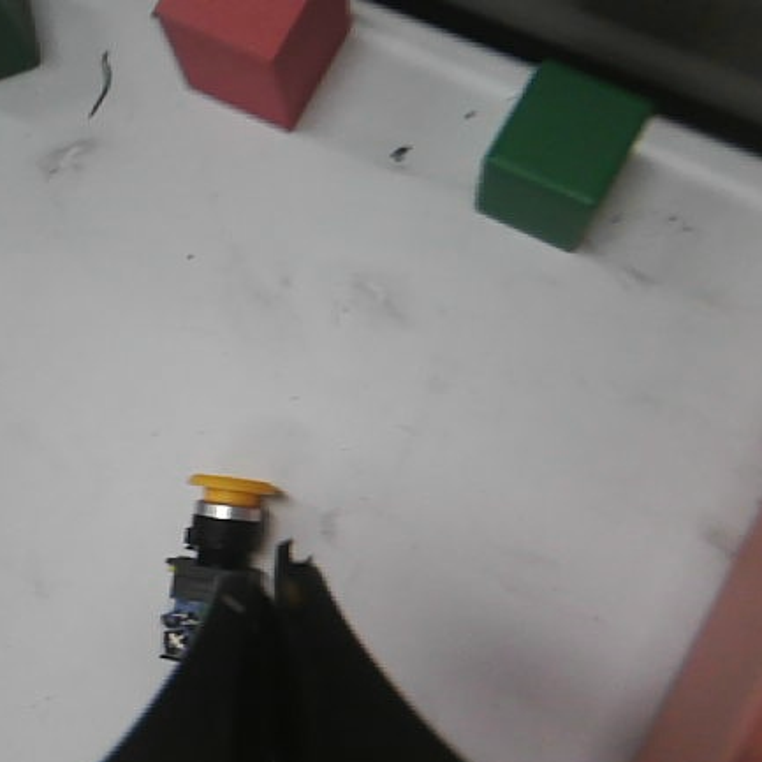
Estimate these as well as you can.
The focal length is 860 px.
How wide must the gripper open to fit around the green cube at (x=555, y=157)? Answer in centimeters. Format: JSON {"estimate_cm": 5}
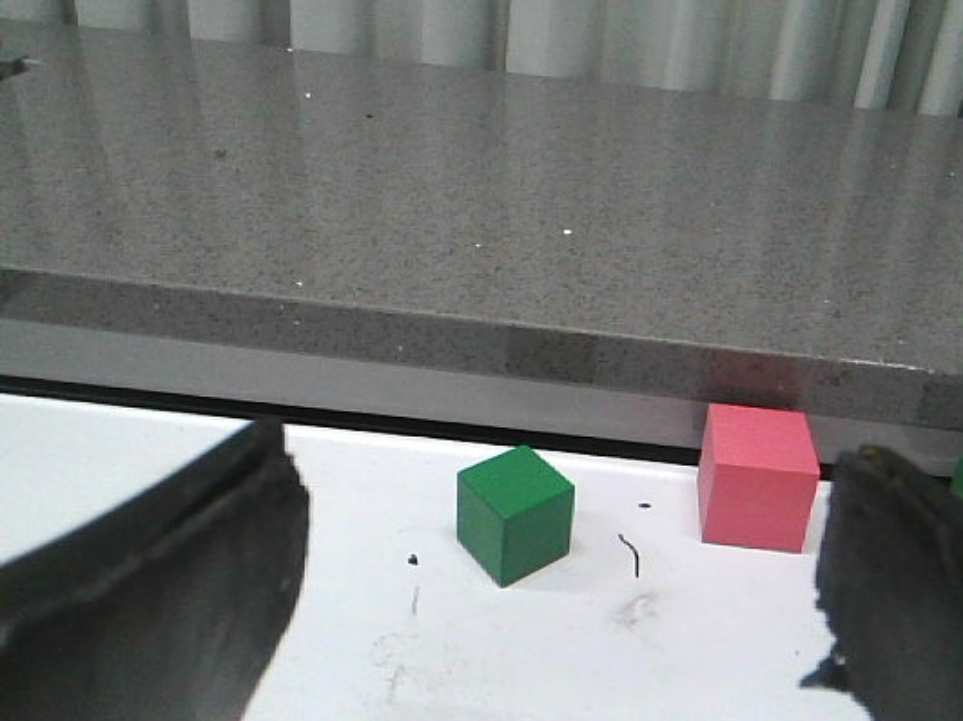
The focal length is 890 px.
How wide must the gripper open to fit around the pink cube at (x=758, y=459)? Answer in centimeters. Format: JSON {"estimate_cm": 7}
